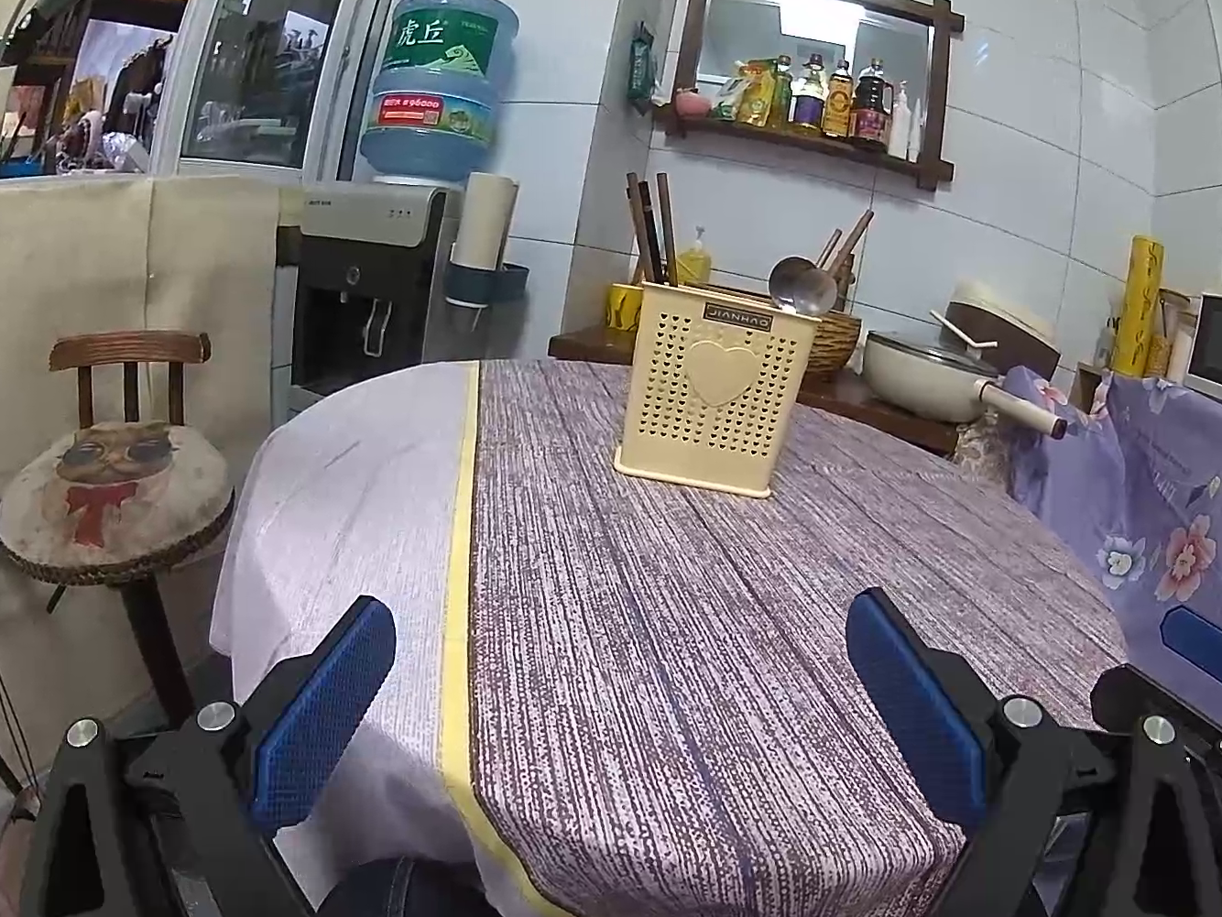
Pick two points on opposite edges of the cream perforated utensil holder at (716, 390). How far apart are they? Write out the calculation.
Actual size ≈ 13.1 cm
Edge pixels: (631, 375), (793, 405)
Apparent size = √((793 - 631)² + (405 - 375)²) = 165 px
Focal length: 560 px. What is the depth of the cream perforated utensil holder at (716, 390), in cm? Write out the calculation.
Depth = focal length · actual size / apparent size = 560 · 13.1 / 165 = 44.5 cm
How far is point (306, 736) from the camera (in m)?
0.068
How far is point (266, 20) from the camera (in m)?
0.718
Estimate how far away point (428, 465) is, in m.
0.400
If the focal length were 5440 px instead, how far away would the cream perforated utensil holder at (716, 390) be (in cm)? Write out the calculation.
Depth = focal length · actual size / apparent size = 5440 · 13.1 / 165 = 431.9 cm
